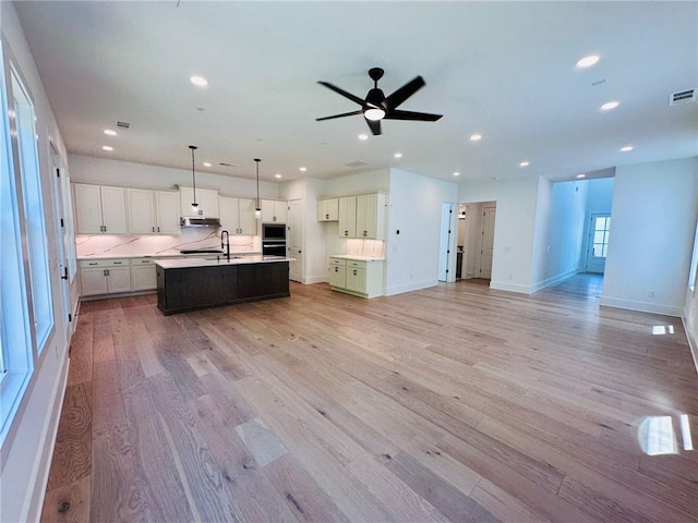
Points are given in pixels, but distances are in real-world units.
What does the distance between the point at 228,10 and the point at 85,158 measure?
6051 millimetres

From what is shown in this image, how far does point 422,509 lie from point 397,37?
304 centimetres

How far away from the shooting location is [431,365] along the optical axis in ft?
10.5

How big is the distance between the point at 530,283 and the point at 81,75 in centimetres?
859

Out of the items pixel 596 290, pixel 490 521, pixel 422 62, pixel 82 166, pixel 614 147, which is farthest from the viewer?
pixel 596 290

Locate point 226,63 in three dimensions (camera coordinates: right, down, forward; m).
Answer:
(-1.06, -1.71, 2.48)

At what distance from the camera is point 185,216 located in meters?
6.66

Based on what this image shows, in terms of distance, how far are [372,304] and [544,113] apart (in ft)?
13.2

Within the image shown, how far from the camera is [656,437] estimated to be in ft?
7.04

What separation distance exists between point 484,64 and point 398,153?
2.76 metres

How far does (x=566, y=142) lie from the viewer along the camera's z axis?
433cm

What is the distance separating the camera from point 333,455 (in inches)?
75.2

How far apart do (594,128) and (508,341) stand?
3.01m

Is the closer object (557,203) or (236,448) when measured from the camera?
(236,448)

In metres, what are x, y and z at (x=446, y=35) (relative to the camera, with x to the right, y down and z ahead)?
(0.71, -1.64, 2.08)

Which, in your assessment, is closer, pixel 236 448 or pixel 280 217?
pixel 236 448

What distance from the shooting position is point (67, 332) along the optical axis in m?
3.32

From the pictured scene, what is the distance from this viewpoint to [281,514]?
4.96 feet

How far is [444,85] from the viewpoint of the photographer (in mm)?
2781

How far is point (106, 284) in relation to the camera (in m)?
5.72

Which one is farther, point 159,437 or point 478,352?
point 478,352

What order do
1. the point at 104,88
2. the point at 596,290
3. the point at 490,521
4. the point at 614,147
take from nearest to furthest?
the point at 490,521, the point at 104,88, the point at 614,147, the point at 596,290

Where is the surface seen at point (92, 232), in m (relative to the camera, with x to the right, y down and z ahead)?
(-5.05, -0.57, 5.66)
